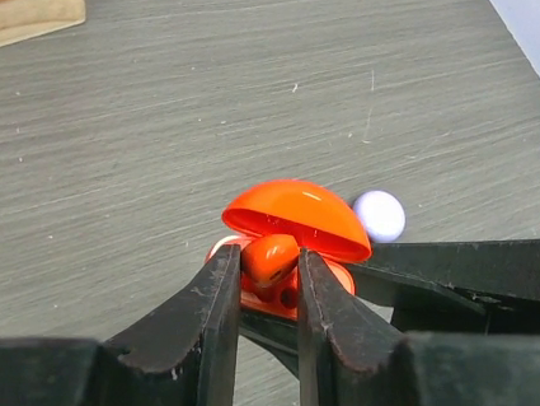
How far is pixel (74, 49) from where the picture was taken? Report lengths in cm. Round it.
45 cm

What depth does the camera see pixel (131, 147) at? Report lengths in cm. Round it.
42 cm

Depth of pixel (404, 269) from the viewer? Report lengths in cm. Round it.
17 cm

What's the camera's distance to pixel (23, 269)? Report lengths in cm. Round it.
36 cm

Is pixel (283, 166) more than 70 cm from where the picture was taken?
Nope

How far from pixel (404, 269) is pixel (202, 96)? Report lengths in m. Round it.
0.34 m

